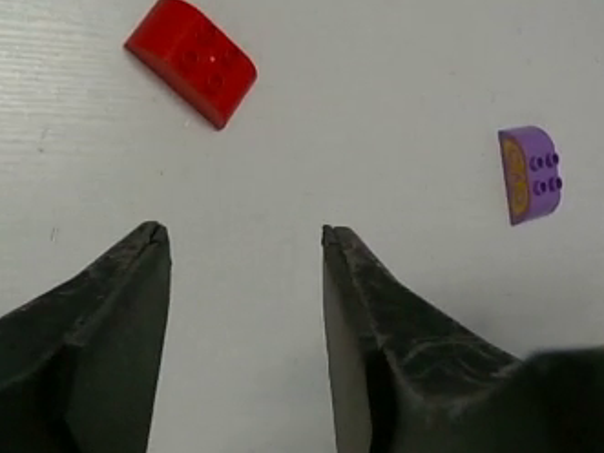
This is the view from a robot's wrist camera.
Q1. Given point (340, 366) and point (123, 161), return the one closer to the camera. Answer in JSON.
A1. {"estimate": "point (340, 366)"}

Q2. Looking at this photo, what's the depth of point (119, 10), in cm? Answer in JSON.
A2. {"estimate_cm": 32.2}

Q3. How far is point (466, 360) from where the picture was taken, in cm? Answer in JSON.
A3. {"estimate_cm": 8.1}

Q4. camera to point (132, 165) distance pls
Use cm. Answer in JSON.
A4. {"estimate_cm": 32.8}

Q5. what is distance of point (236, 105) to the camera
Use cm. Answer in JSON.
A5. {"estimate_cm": 34.5}

